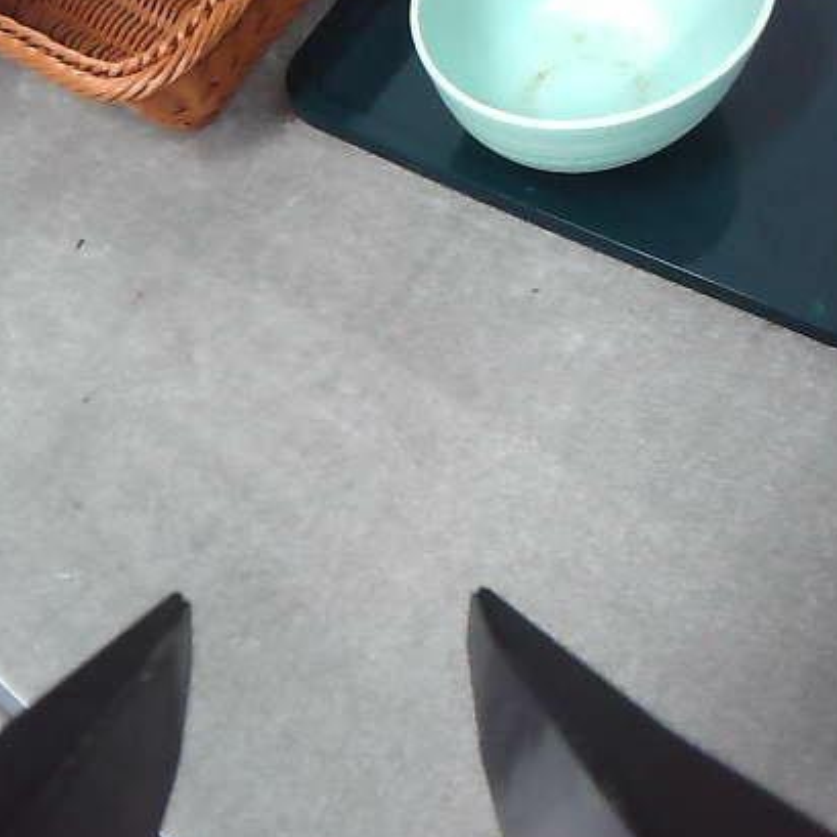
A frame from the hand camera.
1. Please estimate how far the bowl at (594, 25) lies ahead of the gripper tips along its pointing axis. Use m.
0.297 m
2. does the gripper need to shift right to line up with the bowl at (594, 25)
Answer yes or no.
yes
